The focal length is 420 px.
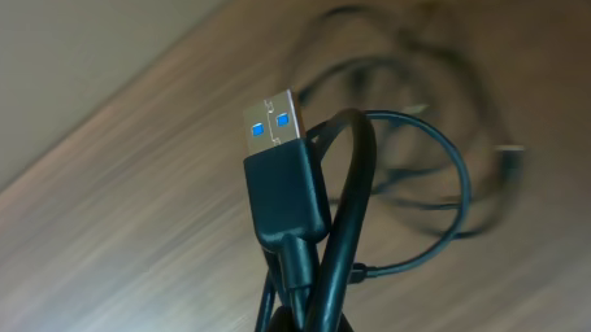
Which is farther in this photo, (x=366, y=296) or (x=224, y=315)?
(x=224, y=315)

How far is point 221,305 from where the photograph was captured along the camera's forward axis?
1.557 ft

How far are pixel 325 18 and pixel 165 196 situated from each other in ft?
0.980

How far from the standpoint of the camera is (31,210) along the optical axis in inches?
22.98

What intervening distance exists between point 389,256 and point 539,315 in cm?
15.0

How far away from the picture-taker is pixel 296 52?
52.9cm

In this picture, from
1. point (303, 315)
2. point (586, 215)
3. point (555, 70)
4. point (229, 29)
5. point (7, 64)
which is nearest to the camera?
point (303, 315)

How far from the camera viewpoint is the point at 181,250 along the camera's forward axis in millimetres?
505

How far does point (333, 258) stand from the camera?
0.083 meters

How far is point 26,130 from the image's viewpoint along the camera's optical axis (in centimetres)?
55.8

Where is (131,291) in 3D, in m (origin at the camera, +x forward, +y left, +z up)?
(0.510, 0.196, -0.151)

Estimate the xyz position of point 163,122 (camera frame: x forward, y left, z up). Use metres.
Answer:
(0.559, 0.173, 0.057)

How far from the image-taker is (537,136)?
425mm

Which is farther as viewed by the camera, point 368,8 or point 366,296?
point 368,8

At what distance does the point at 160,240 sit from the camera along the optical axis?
0.517 m

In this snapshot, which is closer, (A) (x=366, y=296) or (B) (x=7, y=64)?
(A) (x=366, y=296)

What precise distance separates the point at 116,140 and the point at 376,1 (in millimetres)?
382

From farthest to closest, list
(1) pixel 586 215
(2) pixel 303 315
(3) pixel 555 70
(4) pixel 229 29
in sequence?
1. (4) pixel 229 29
2. (3) pixel 555 70
3. (1) pixel 586 215
4. (2) pixel 303 315

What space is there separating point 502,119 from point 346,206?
41.1cm

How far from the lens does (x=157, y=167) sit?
0.544 metres

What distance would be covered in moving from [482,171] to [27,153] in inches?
23.02

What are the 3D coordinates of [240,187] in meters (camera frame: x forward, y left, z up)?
(0.504, 0.064, -0.026)

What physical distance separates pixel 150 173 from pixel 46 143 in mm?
171
